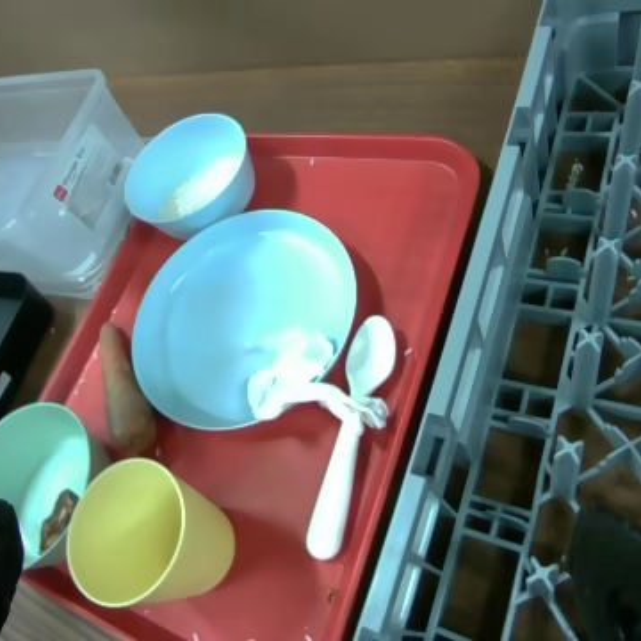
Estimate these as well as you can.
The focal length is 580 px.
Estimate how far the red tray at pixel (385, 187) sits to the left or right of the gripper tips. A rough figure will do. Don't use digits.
Right seven centimetres
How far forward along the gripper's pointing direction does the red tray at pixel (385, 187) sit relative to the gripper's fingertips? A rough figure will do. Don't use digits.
Forty centimetres
